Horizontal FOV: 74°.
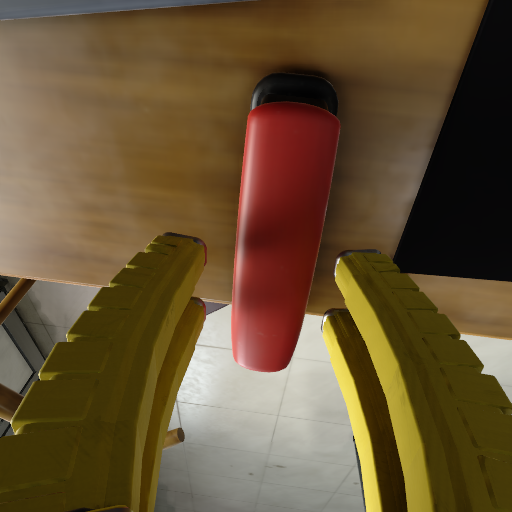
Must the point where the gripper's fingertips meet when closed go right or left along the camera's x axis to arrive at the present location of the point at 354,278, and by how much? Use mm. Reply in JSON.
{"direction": "right", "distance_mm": 30}

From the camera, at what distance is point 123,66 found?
0.488 ft

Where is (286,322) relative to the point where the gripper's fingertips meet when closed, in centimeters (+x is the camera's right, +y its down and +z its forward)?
(0.9, 1.5, 1.3)

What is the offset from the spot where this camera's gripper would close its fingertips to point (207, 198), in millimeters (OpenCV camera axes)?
(-32, -48, 42)

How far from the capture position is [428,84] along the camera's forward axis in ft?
0.46

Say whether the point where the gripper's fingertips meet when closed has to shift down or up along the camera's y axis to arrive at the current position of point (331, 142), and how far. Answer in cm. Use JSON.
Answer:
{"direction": "up", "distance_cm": 5.6}

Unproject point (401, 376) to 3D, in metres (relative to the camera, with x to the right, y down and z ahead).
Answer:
(0.035, 0.029, 0.082)

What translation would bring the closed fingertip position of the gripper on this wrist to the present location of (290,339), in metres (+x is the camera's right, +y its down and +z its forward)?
(0.012, 0.025, 0.022)

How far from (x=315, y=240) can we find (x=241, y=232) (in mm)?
30

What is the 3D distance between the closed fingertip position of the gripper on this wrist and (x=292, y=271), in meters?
0.01

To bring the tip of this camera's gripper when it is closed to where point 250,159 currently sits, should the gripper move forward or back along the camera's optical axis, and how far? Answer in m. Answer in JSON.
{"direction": "back", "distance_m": 0.022}

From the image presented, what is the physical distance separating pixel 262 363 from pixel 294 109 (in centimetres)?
12.7

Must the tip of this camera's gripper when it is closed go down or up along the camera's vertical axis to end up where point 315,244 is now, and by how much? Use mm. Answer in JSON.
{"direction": "up", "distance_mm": 21}

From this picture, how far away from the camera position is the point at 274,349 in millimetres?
172

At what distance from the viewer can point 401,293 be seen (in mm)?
111

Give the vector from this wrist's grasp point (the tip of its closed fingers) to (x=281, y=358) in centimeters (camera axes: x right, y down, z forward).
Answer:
(0.9, 3.8, 3.2)

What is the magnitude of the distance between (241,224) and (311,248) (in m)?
0.03

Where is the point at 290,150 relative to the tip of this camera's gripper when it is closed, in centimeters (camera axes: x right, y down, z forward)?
(0.7, -5.3, -2.7)

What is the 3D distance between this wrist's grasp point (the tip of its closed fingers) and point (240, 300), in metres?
0.02

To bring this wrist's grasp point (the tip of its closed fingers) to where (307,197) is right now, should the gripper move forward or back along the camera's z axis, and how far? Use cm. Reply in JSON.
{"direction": "back", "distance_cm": 1.9}
